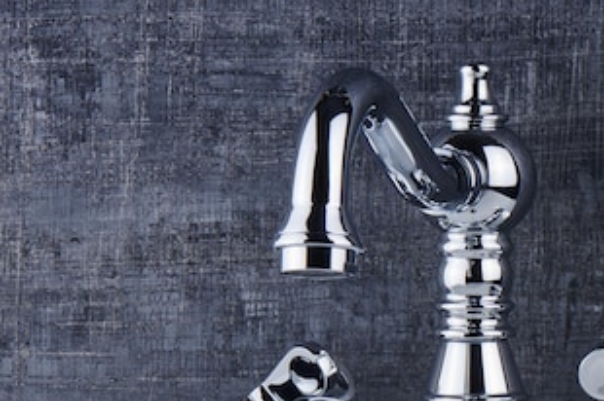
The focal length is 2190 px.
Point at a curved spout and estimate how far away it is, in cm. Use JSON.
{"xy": [328, 170], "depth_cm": 61.8}
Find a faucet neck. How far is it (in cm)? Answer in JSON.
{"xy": [474, 326], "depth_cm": 66.1}
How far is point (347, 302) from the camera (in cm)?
71.7
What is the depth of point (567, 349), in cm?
71.7
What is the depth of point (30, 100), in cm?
72.2
